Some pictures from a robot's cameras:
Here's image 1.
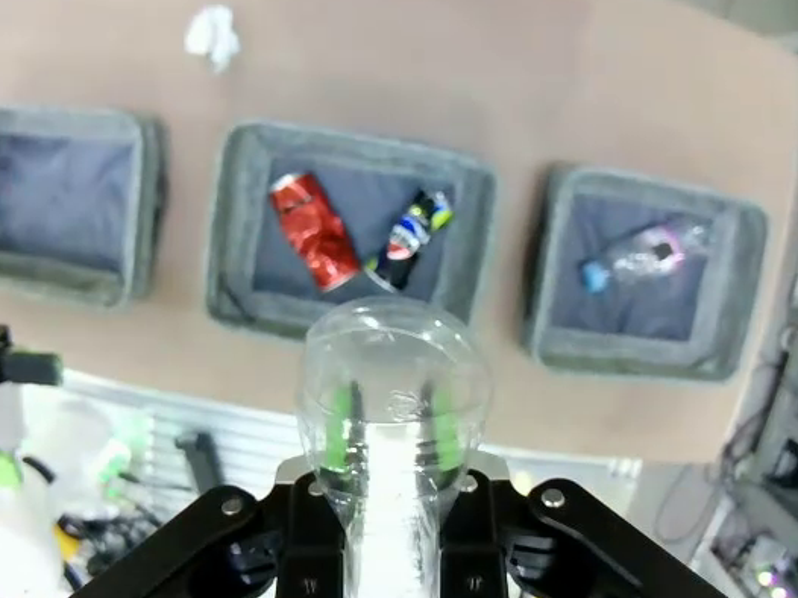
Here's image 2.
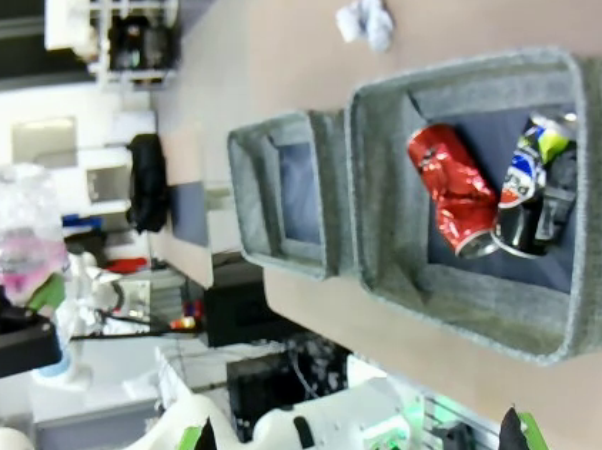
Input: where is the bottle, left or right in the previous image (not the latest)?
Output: Right
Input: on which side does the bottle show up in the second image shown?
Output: Left
